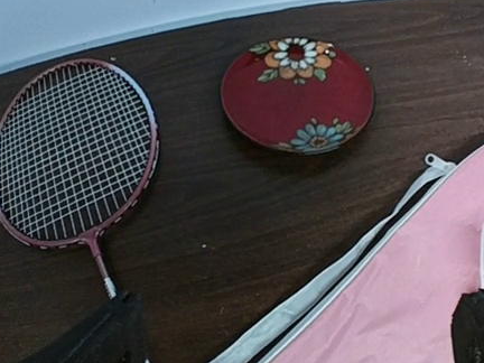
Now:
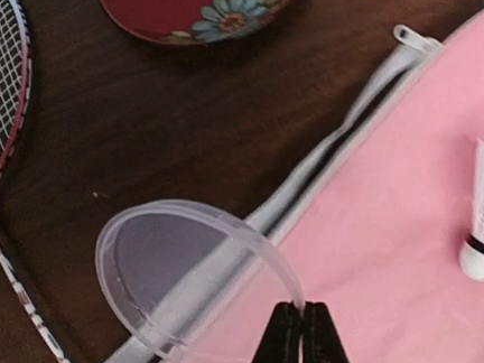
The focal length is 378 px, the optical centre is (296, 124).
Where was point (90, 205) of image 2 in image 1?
[198, 253]
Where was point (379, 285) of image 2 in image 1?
[415, 324]
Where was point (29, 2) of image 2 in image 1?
[155, 99]
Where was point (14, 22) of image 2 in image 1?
[142, 111]
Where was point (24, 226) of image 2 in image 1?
[131, 262]
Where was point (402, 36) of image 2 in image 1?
[430, 161]
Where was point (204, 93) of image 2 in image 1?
[296, 187]
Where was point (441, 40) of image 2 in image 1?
[457, 163]
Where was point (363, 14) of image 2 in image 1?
[404, 146]
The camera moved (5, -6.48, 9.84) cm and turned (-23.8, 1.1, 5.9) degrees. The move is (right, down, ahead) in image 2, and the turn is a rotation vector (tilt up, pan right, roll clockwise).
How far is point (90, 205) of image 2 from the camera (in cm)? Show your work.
Same point in image 1: (198, 253)
Lens distortion: too large to triangulate
Depth ≈ 21.4 cm
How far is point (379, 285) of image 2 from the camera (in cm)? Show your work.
Same point in image 1: (415, 324)
Lens distortion: too large to triangulate
Depth ≈ 20.4 cm
